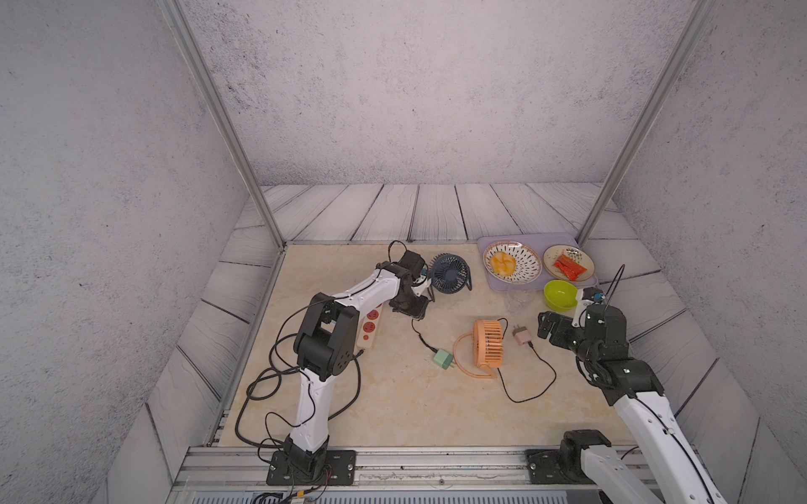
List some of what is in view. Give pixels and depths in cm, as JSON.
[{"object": "purple tray mat", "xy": [542, 242], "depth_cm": 122.0}, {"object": "plate with red food", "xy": [565, 262], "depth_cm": 113.1}, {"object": "patterned bowl with yellow food", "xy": [512, 262], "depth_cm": 112.2}, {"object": "clear plastic cup", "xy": [519, 297], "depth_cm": 103.8}]
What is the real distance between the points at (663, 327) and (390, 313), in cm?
77.6
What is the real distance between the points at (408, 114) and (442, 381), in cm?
76.3
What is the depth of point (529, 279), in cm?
108.8
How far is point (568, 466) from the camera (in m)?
0.671
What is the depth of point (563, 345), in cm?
69.7
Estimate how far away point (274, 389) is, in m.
0.870
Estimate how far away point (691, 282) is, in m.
0.780
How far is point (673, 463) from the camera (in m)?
0.434
